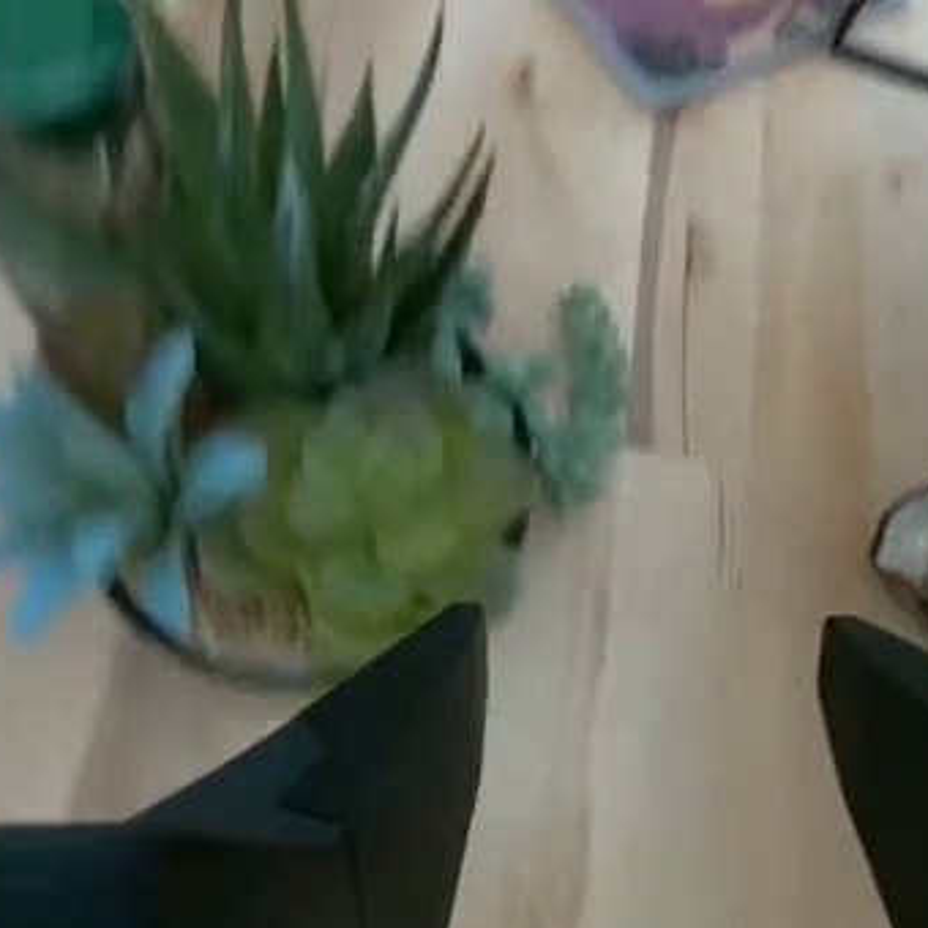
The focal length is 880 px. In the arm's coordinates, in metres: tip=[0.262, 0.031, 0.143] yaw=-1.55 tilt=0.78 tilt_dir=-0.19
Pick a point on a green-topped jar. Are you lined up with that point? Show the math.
Green-topped jar: pixel (17, 66)
Going straight down, the gripper lands at: (510, 770)
Offset right in the image: about -0.111 m
Offset up in the image: about 0.111 m
Image right, in the arm's axes = (cos(yaw), sin(yaw)) = (cos(-1.55), sin(-1.55)) = (0.021, -1.000)
Image up, in the arm's axes = (-sin(yaw), cos(yaw)) = (1.000, 0.021)
Move = offset right * image right + offset up * image up = -0.111 * (0.021, -1.000) + 0.111 * (1.000, 0.021) = (0.109, 0.113) m
Target = tip + move = (0.262, 0.031) + (0.109, 0.113) = (0.371, 0.144) m
Length of the move = sqrt(0.109^2 + 0.113^2) = 0.157 m
Lined up (within 0.02 m)? 0.157 >= 0.02, so no
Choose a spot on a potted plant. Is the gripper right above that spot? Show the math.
Potted plant: pixel (285, 500)
Going straight down, the gripper lands at: (510, 770)
Offset right in the image: about -0.057 m
Offset up in the image: about 0.041 m
Image right, in the arm's axes = (cos(yaw), sin(yaw)) = (cos(-1.55), sin(-1.55)) = (0.021, -1.000)
Image up, in the arm's axes = (-sin(yaw), cos(yaw)) = (1.000, 0.021)
Move = offset right * image right + offset up * image up = -0.057 * (0.021, -1.000) + 0.041 * (1.000, 0.021) = (0.040, 0.058) m
Target = tip + move = (0.262, 0.031) + (0.040, 0.058) = (0.302, 0.089) m
Length of the move = sqrt(0.040^2 + 0.058^2) = 0.070 m
Lined up (within 0.02 m)? 0.070 >= 0.02, so no
